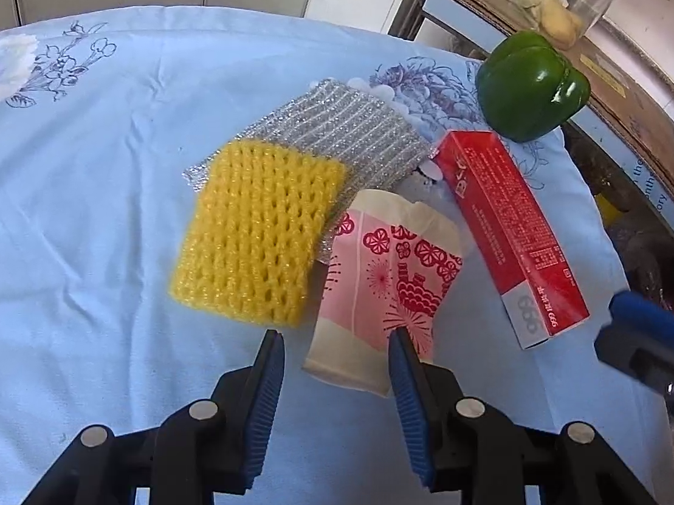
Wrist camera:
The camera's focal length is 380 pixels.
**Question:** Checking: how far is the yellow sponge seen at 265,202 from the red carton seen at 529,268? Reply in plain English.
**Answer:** Estimated: 5.3 inches.

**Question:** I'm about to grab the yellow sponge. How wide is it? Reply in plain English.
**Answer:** Looks like 2.1 inches.

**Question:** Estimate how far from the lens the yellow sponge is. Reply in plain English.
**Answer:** 6.0 inches from the camera.

